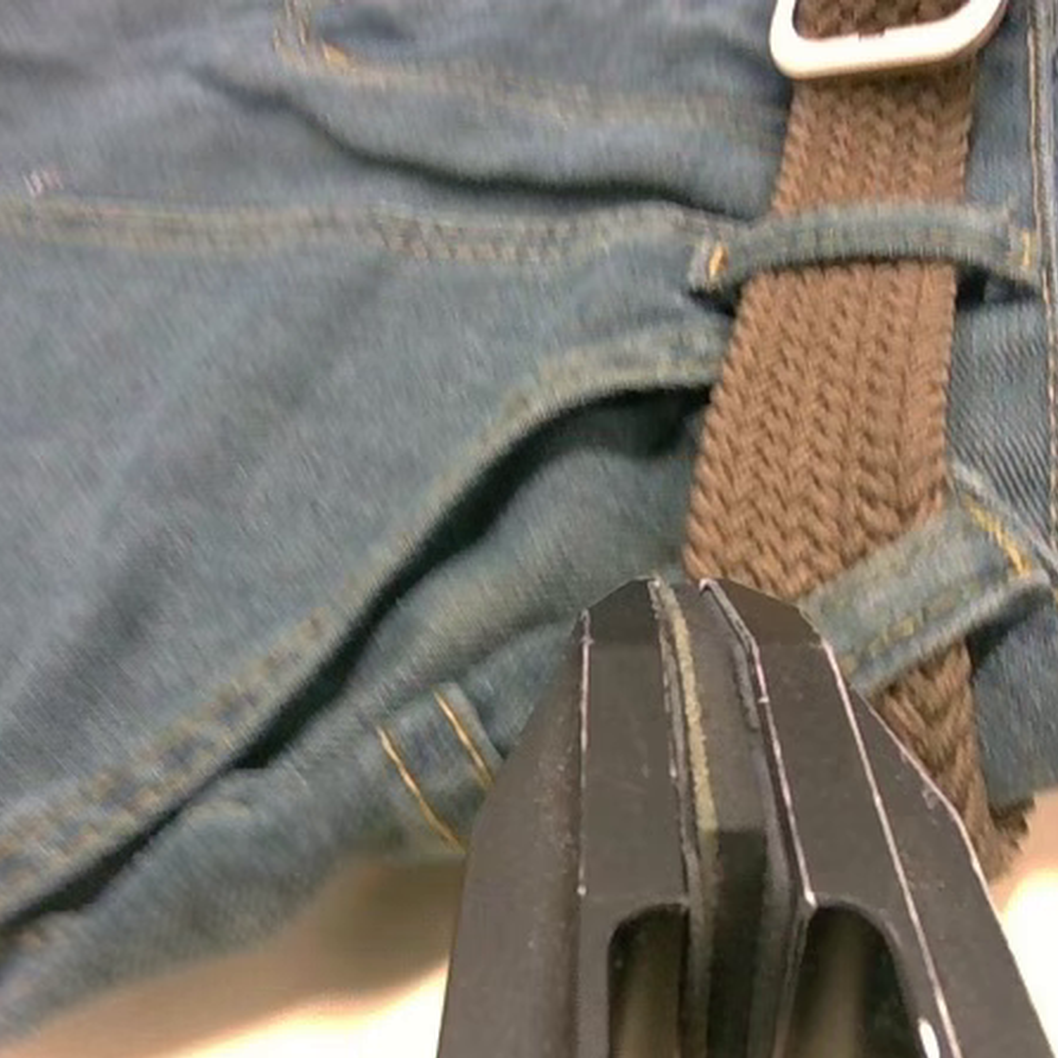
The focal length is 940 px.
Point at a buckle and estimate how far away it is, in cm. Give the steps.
Position in the image: (940, 41)
Edge pixels: (772, 40), (988, 40)
Span in pixels = 988 − 772 = 216 px
Physical span ≈ 3.9 cm
Depth = focal length × physical span ÷ span in pixels = 940 × 3.9 ÷ 216 = 17.0 cm
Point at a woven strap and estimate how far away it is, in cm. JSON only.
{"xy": [824, 449], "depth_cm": 12.3}
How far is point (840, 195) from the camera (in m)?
0.160
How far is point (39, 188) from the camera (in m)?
0.219
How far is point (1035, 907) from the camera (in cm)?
12.1
